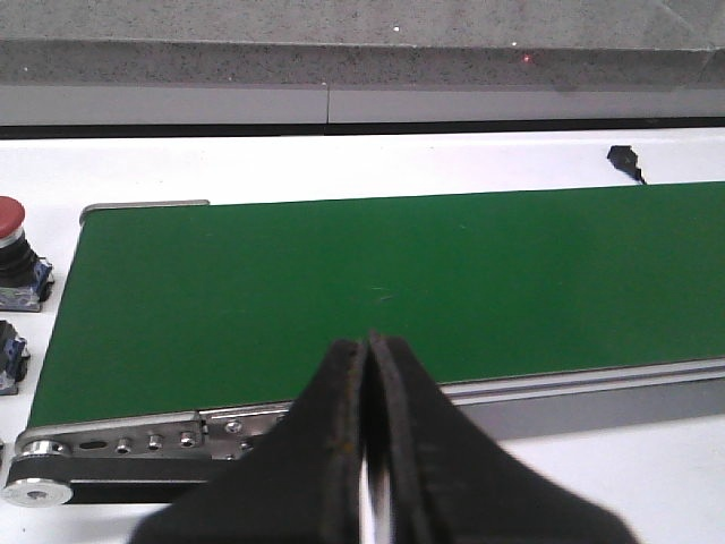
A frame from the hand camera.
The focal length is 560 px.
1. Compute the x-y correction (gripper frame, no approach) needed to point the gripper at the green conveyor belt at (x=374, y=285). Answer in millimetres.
Right 10 mm, then down 66 mm
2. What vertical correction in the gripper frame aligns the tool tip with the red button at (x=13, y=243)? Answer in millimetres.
Down 47 mm
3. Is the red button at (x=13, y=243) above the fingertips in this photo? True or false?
True
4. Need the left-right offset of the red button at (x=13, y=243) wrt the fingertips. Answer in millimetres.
Left 213 mm
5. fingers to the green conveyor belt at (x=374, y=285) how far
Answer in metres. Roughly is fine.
Roughly 0.22 m
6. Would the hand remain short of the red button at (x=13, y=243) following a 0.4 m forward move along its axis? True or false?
False
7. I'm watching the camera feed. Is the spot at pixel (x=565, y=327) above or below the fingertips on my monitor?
Above
